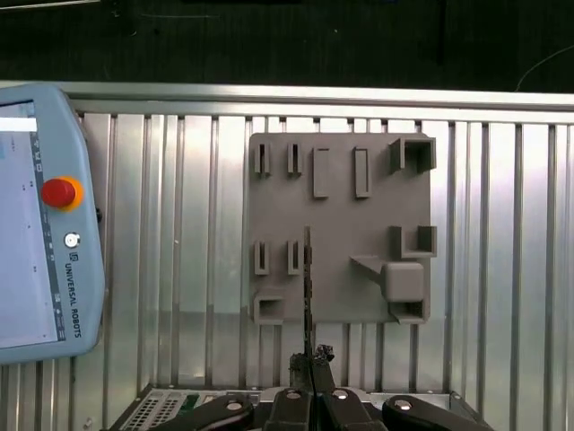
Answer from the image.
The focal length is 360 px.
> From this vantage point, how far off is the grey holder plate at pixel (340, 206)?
16.0 inches
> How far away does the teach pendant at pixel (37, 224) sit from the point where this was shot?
14.9 inches
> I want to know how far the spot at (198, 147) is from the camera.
16.3 inches
